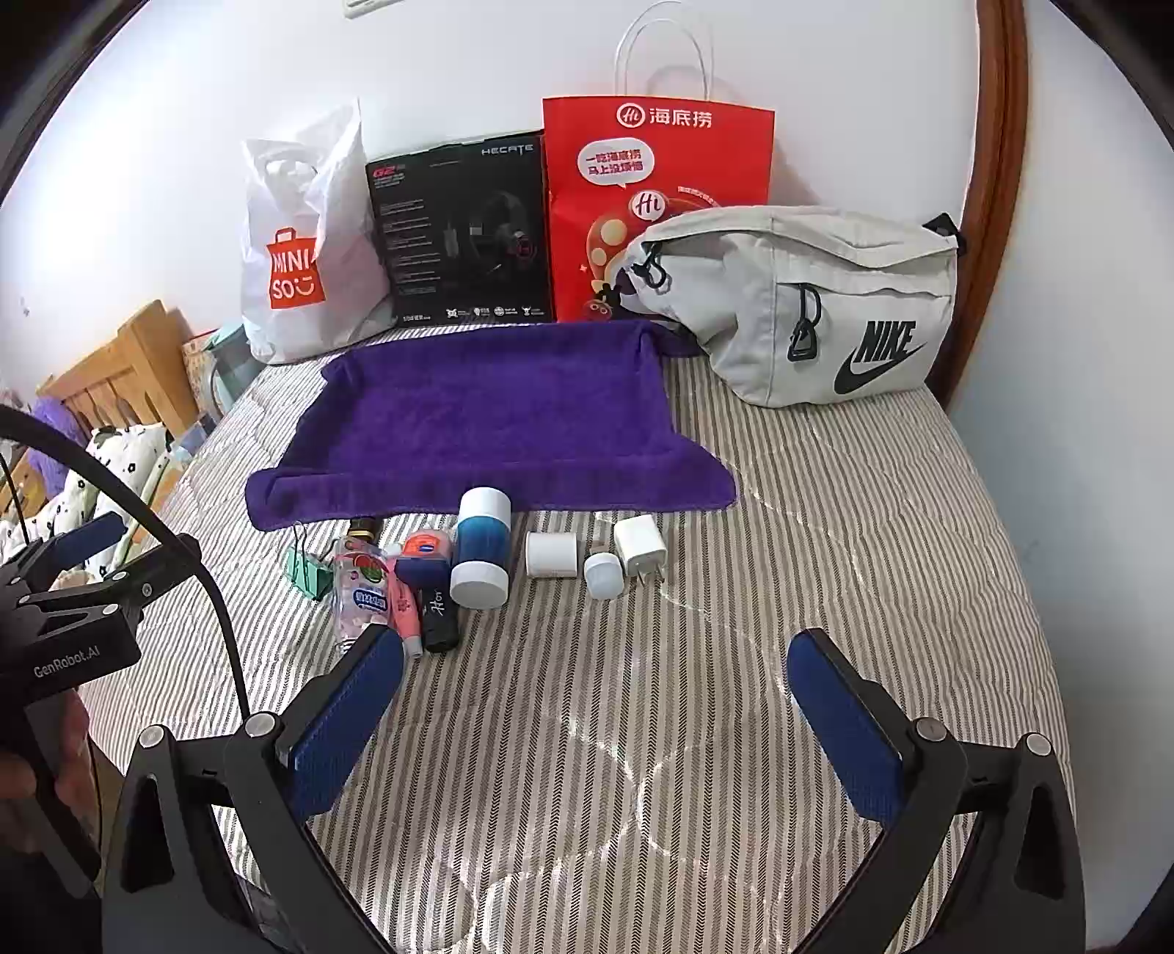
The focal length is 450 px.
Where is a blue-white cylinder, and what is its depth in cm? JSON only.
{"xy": [478, 584], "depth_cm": 25.3}
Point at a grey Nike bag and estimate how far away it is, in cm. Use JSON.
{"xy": [805, 303], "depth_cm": 31.8}
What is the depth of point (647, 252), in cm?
37.1
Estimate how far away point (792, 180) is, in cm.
41.9
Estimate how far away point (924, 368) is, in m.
0.402
